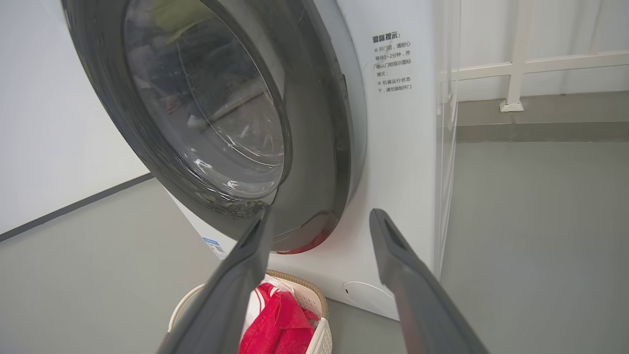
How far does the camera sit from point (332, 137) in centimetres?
20.5

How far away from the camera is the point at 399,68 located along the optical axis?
0.192 meters

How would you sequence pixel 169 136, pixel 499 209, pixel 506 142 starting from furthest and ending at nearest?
pixel 506 142
pixel 499 209
pixel 169 136

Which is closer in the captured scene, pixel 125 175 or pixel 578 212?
pixel 578 212

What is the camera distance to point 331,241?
376 mm

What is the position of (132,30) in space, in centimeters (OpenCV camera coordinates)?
(-23.6, -19.3, 30.5)

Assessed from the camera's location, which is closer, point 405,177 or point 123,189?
point 405,177

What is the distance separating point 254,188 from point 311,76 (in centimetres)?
25.5

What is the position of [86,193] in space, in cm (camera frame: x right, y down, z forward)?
(-129.9, 9.5, 134.4)

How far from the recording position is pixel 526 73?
2.475 ft

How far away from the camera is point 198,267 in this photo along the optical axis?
29.24 inches

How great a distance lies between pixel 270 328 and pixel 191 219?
0.331 m

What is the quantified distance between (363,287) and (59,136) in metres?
1.624

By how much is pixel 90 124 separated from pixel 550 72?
78.98 inches

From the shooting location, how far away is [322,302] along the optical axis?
39.0 centimetres

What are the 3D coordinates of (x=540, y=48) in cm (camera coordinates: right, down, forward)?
(72.7, -41.2, 72.8)

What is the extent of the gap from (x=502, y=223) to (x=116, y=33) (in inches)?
32.29

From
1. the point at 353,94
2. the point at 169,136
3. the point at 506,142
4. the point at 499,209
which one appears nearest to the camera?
the point at 353,94

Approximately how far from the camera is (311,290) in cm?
41.8

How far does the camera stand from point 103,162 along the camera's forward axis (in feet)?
4.279

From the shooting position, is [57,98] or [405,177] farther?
[57,98]

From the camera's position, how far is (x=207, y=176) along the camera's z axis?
1.430 ft

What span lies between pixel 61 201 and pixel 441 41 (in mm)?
1912
